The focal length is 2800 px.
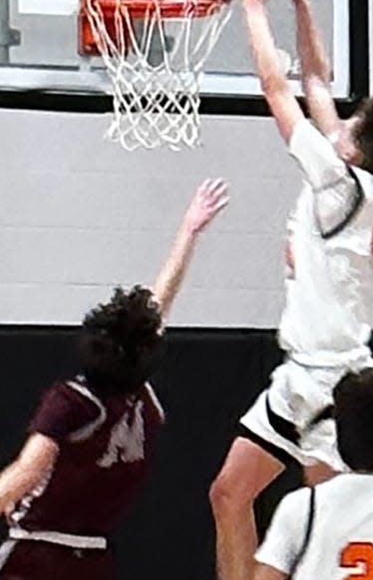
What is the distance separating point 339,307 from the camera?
965 centimetres

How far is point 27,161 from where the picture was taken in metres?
13.4

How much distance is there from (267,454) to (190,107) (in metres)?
3.02

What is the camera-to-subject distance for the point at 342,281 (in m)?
9.68

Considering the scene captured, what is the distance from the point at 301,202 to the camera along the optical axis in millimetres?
9799

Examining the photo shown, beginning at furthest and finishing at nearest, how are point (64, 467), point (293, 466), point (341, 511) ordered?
point (293, 466)
point (64, 467)
point (341, 511)

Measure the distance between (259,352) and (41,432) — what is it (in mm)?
4158

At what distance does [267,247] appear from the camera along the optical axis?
45.5ft

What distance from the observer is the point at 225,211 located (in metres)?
13.7

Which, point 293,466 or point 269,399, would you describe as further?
point 293,466

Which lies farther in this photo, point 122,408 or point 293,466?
point 293,466

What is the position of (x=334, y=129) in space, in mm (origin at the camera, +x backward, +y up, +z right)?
(-9731, 554, 513)

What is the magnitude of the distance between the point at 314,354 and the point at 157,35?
2.87 metres

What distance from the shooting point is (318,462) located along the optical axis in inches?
380

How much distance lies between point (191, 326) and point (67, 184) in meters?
0.91

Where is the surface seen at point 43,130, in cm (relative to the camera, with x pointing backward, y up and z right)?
(-1349, 76, -68)

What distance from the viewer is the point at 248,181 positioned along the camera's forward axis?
1383cm

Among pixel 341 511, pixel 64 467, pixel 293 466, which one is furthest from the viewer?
pixel 293 466

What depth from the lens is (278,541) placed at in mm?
7571

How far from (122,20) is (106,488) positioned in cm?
290

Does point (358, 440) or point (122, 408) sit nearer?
point (358, 440)

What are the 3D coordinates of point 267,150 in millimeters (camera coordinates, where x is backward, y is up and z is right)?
(-13901, 687, 400)

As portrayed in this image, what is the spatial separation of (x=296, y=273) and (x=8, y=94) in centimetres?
386
